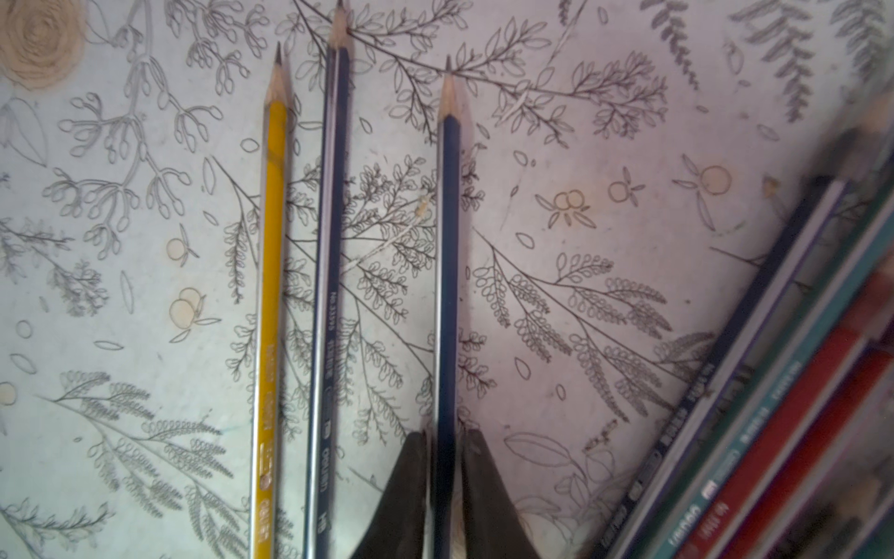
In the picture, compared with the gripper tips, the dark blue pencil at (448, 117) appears higher.
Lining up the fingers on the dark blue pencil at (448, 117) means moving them 0.1 cm right and 8.5 cm up.
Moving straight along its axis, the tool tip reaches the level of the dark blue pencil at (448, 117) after 4.4 cm.
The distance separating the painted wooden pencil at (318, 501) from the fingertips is 4.2 cm.
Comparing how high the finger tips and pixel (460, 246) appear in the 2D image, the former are lower.
